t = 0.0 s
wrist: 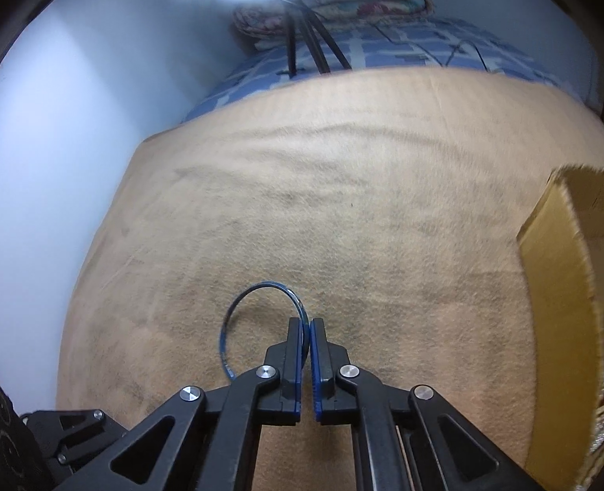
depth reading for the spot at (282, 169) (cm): 22
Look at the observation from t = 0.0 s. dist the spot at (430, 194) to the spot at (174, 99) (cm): 65
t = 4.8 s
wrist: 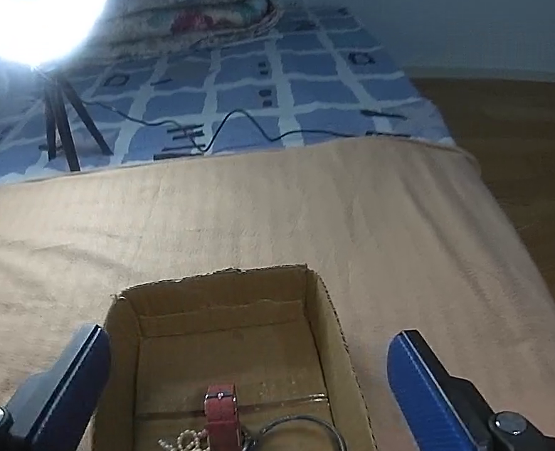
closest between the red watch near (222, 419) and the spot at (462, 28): red watch near (222, 419)
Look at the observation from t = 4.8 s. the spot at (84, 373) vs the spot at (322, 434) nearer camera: spot at (84, 373)
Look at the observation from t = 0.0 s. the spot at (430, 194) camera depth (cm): 15
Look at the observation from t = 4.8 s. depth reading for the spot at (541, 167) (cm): 111
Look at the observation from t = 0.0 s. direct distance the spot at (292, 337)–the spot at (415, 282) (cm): 8
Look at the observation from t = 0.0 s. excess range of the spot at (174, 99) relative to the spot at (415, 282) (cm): 36
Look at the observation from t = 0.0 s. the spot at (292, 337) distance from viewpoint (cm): 10
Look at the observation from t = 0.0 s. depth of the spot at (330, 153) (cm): 21
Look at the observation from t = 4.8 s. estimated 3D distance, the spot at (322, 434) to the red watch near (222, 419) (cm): 8
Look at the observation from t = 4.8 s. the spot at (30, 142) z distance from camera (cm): 74
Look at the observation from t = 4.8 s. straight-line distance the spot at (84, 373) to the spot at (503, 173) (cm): 123
